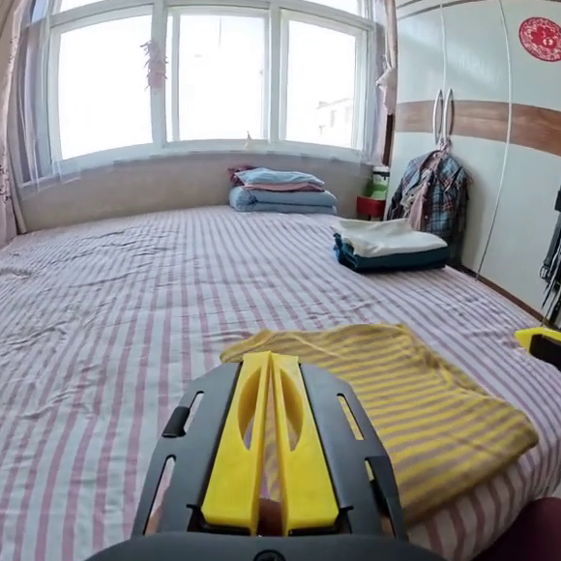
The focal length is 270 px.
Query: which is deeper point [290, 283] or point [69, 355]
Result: point [290, 283]
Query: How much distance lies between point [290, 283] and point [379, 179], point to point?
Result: 2087 mm
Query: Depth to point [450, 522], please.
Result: 189 mm
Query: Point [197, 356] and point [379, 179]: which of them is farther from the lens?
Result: point [379, 179]
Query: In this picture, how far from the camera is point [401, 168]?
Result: 2129 mm
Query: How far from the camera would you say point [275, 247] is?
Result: 1093 mm
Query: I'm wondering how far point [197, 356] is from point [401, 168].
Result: 2311 mm
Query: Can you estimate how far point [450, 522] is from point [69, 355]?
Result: 708 mm
